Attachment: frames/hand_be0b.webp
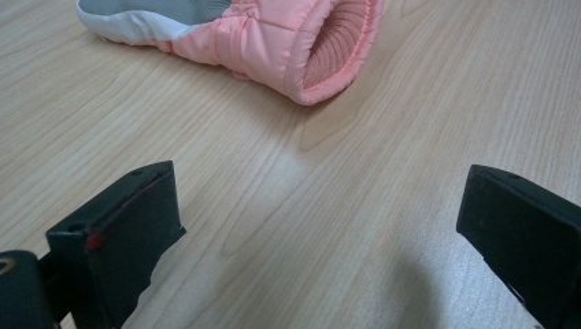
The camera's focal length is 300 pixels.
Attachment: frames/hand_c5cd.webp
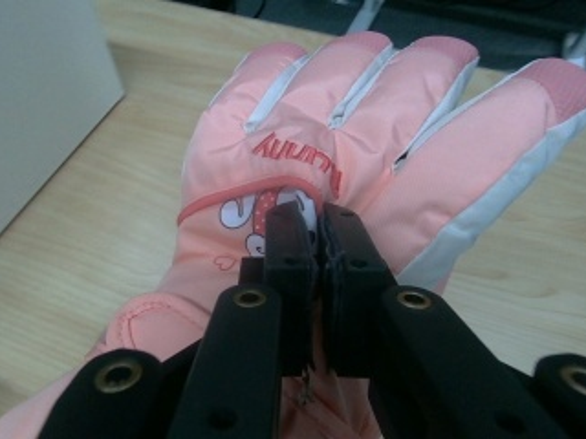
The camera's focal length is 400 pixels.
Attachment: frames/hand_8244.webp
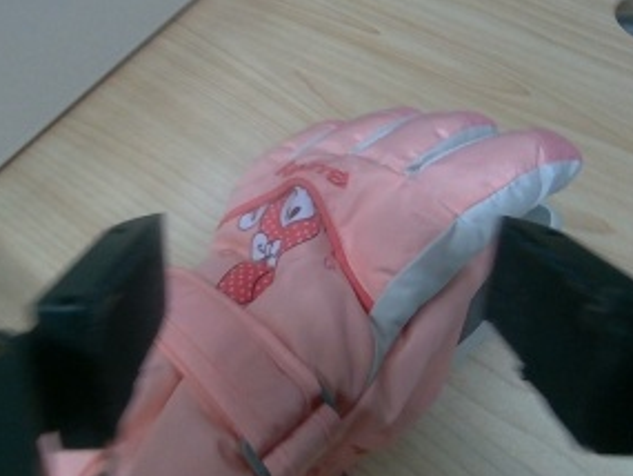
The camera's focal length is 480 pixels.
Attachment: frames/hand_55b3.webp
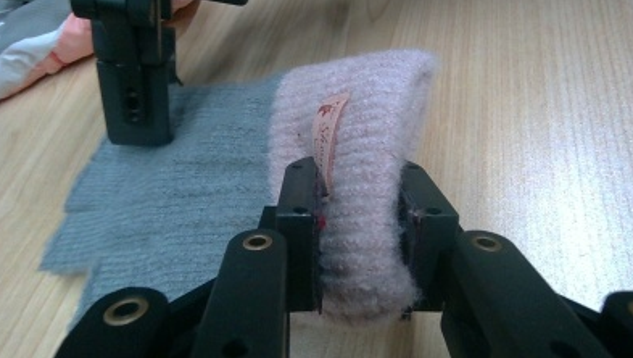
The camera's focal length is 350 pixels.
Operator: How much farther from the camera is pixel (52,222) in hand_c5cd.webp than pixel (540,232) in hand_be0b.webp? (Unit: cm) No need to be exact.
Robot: 24
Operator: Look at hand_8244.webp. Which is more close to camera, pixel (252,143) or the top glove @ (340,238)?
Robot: top glove @ (340,238)
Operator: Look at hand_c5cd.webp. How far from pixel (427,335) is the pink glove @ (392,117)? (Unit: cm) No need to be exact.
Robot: 9
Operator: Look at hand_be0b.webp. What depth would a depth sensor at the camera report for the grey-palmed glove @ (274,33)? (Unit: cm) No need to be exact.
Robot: 13
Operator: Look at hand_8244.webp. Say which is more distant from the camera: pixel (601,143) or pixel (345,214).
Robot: pixel (601,143)
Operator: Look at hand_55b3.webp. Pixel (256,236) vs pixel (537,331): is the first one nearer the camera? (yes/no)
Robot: No
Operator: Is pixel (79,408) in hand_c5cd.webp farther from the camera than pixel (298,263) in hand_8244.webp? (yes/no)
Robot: No
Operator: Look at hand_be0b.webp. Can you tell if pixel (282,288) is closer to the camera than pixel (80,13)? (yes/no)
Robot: Yes
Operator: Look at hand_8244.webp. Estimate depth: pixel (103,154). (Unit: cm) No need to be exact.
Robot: 26
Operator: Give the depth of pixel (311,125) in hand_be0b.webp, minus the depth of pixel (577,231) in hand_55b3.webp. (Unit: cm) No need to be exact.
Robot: 5
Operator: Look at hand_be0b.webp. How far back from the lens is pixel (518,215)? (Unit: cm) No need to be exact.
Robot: 7
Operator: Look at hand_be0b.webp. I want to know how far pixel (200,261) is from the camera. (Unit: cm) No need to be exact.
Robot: 12
